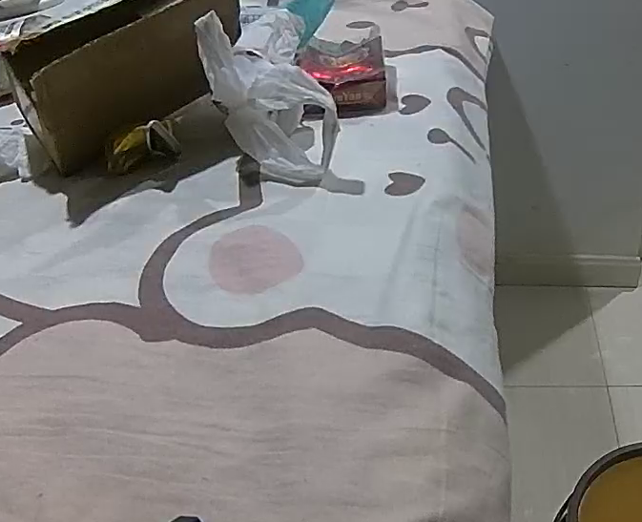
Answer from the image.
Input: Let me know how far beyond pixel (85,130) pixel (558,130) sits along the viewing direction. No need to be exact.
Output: approx. 0.9 metres
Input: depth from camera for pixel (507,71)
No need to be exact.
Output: approx. 1.2 metres
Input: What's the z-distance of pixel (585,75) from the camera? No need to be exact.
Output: approx. 1.2 metres
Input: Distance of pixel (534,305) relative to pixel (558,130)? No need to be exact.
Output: approx. 0.4 metres
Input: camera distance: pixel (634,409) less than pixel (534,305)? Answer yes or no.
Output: yes
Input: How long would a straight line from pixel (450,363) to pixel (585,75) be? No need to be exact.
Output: approx. 1.1 metres
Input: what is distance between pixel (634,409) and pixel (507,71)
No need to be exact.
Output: approx. 0.7 metres
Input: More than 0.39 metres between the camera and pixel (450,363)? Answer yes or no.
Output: no
